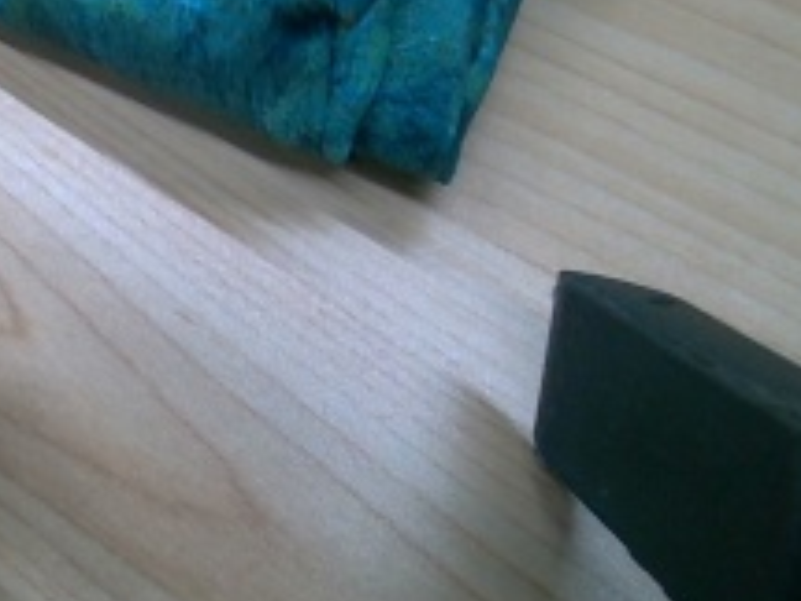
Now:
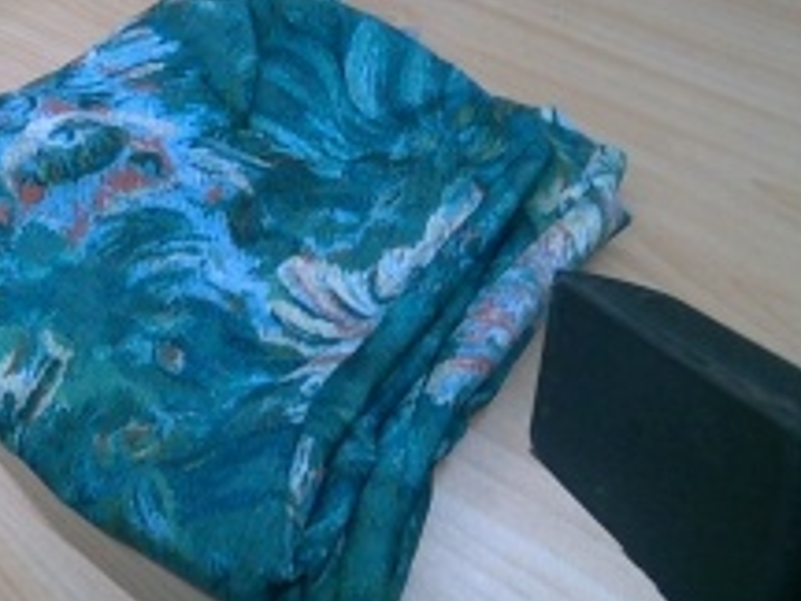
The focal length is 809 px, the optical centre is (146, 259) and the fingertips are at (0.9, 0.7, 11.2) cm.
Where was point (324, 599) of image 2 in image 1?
[367, 60]
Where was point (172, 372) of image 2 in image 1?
out of view
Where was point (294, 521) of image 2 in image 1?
out of view
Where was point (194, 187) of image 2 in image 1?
out of view
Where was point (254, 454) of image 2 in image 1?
out of view
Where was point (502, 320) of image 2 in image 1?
out of view
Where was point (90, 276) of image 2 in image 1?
out of view
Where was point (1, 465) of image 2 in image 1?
out of view
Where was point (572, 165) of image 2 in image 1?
out of view
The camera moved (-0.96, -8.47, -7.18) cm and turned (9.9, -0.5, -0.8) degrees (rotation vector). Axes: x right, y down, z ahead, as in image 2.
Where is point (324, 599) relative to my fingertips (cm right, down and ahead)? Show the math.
Match in image 1: (367, 60)
Lens distortion: small
Without the rotation = (367, 60) rotated by (-9.9, 0.5, 0.8) degrees = (370, 206)
Shift in y = 206 − 599 = -393 px
Pixels from centre = 206 − 259 = -53 px
Depth = (focal length × move down − pixels from centre × move ahead) / shift = (809 × (-8.47) − (-53) × (-7.18)) / (-393) = (-6852.23 − 380.54) / (-393) = -7232.77 / (-393) = 18.4 cm
Right of the camera = (x − centre x) × depth / focal length = (324 − 146) × 18.4 / 809 = 4.0 cm
Down from the camera = (y − centre y) × depth / focal length = (599 − 259) × 18.4 / 809 = 7.7 cm
Offset = (right, down, depth) − fingertips = (4.0, 7.7, 18.4) − (0.9, 0.7, 11.2) = (3.1, 7.0, 7.2) cm
Would the fingertips close on that exact spot? no
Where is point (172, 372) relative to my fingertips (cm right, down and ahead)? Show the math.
Match in image 1: out of view, so can't triangulate
Depth by eye ≈ 23.1 cm
Right of the camera = (x − centre x) × depth / focal length = (172 − 146) × 23.1 / 809 = 0.7 cm
Down from the camera = (y − centre y) × depth / focal length = (372 − 259) × 23.1 / 809 = 3.2 cm
Offset = (right, down, depth) − fingertips = (0.7, 3.2, 23.1) − (0.9, 0.7, 11.2) = (-0.2, 2.5, 11.9) cm
Would the fingertips close on that exact spot? no
